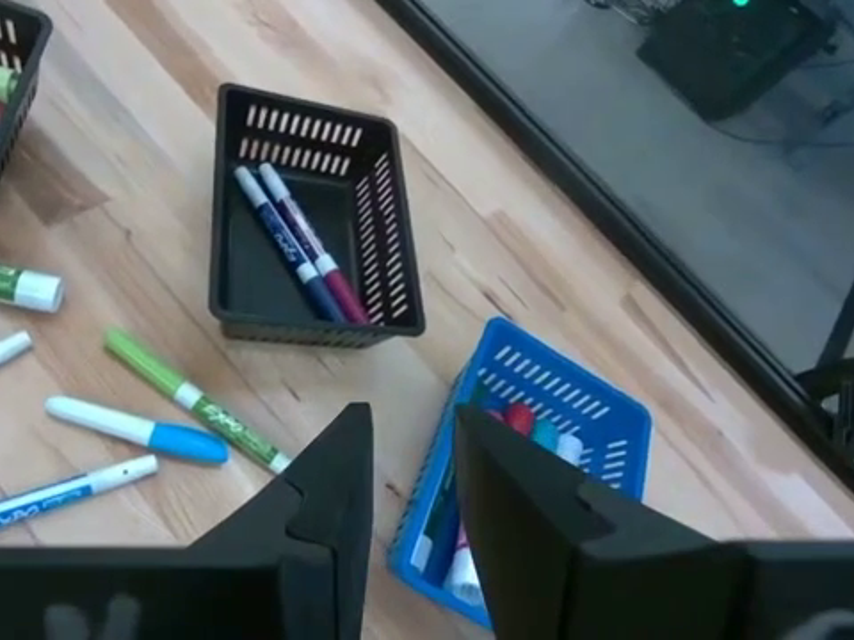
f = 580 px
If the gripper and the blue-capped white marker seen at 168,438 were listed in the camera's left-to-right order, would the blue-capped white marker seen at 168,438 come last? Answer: no
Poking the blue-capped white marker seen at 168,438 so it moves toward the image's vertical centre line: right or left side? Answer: left
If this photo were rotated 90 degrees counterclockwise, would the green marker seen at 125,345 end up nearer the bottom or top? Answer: bottom
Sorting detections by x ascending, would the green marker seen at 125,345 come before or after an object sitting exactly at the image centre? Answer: before
